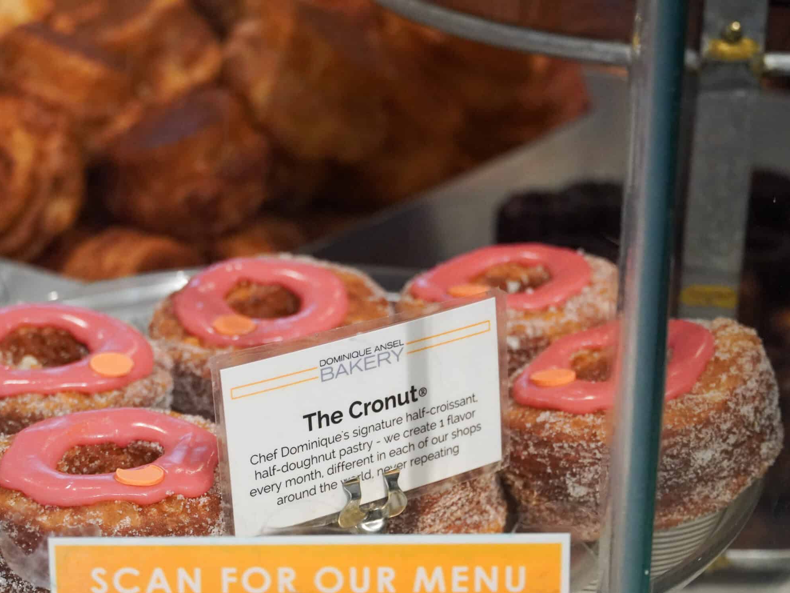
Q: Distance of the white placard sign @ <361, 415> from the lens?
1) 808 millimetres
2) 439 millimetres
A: 2
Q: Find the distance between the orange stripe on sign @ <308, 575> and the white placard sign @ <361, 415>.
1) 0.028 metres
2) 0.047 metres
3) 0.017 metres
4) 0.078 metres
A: 2
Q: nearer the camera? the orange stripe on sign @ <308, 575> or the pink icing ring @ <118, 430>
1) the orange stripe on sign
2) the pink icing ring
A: 1
